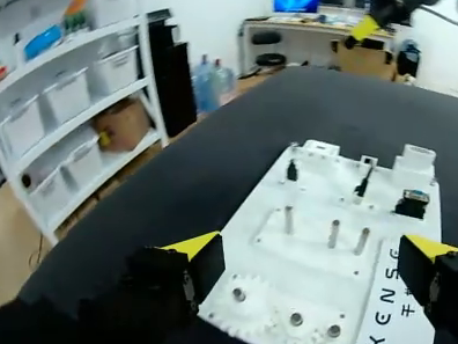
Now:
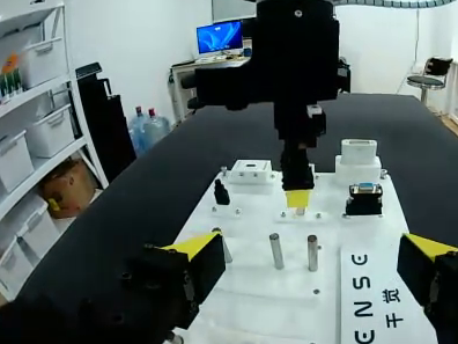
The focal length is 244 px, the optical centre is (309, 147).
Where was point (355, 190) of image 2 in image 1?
[407, 194]
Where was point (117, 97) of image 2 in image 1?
[183, 45]
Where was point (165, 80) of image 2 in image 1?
[235, 32]
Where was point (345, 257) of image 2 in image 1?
[384, 249]
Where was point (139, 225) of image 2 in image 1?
[208, 183]
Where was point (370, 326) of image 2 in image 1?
[389, 310]
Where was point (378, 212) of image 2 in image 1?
[421, 217]
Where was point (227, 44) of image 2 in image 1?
[303, 7]
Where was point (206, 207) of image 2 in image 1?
[274, 180]
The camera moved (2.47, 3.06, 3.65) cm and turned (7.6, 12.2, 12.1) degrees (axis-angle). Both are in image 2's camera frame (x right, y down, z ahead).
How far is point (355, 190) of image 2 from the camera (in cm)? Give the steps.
Same point in image 1: (407, 194)
Lens distortion: too large to triangulate
Depth by eye ≈ 24.5 cm
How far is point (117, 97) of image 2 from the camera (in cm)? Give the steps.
Same point in image 1: (183, 45)
Lens distortion: too large to triangulate
Depth by eye ≈ 128.1 cm
